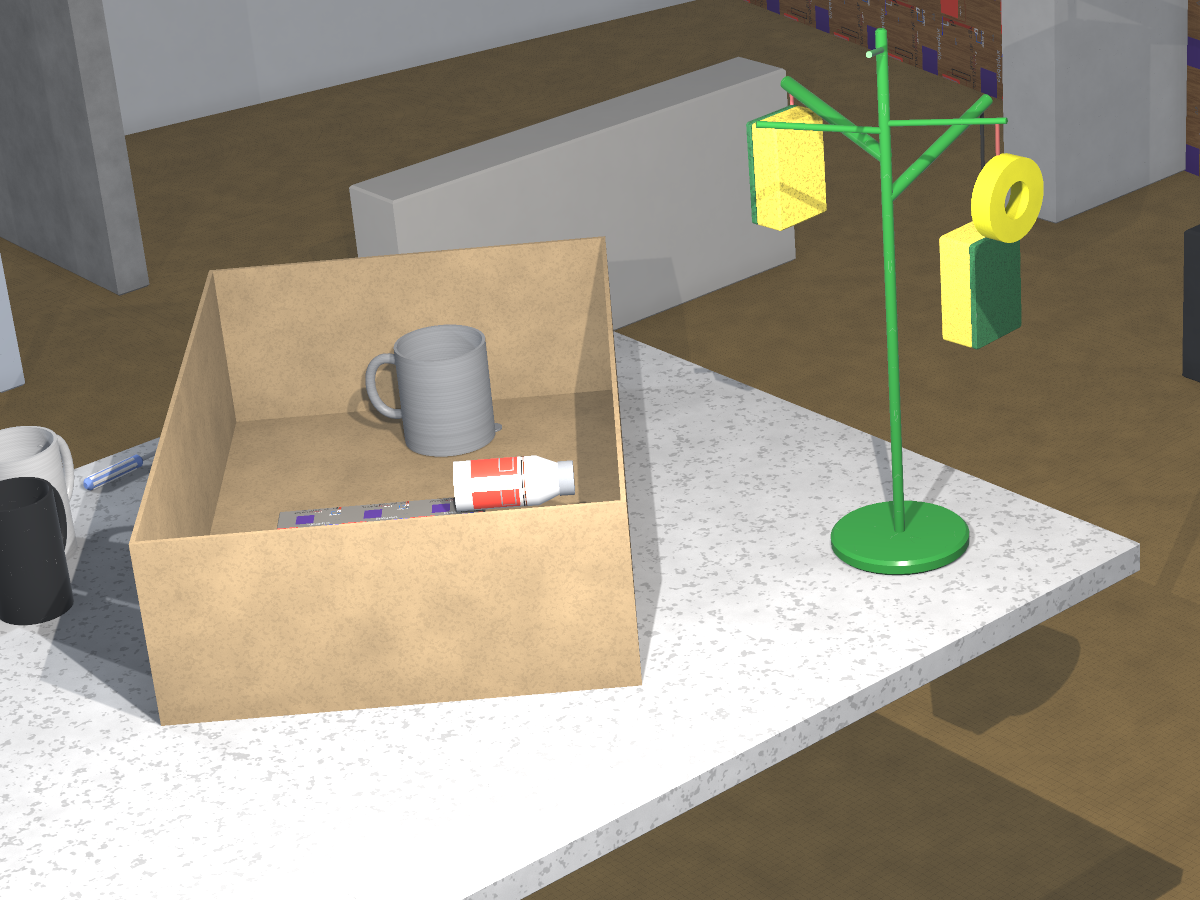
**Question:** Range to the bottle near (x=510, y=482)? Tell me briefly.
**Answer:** The bottle near (x=510, y=482) sits about 227 cm away.

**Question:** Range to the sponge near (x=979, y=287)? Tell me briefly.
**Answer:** The sponge near (x=979, y=287) sits about 229 cm away.

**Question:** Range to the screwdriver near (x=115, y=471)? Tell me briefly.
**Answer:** The screwdriver near (x=115, y=471) sits about 262 cm away.

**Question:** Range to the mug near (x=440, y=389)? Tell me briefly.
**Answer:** The mug near (x=440, y=389) sits about 257 cm away.

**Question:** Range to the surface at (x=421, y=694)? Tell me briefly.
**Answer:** The surface at (x=421, y=694) sits about 218 cm away.

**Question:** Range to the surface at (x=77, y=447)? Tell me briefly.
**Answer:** The surface at (x=77, y=447) sits about 426 cm away.

